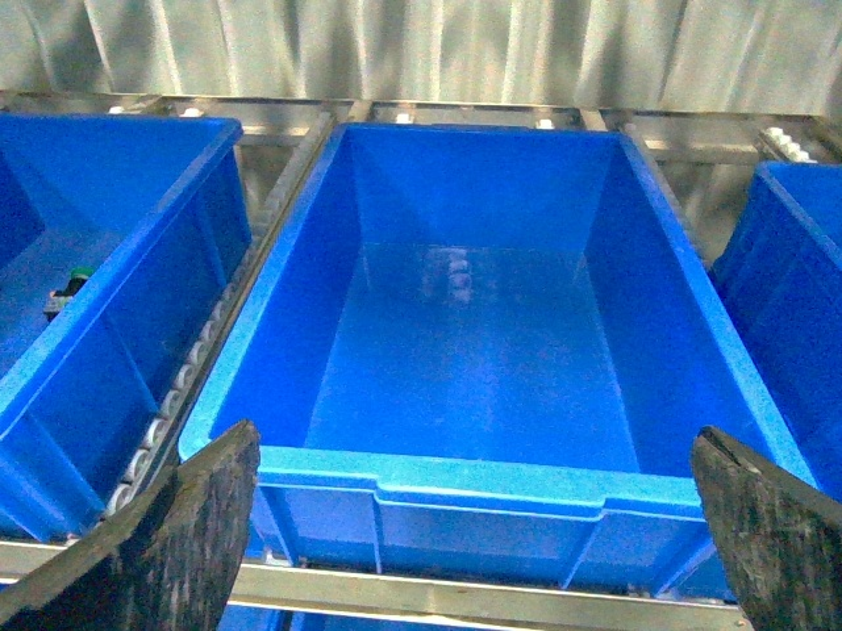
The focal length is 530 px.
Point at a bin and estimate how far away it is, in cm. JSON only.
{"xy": [480, 355], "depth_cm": 59.2}
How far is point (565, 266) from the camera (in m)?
0.724
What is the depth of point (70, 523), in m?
0.386
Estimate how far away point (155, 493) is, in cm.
7.8
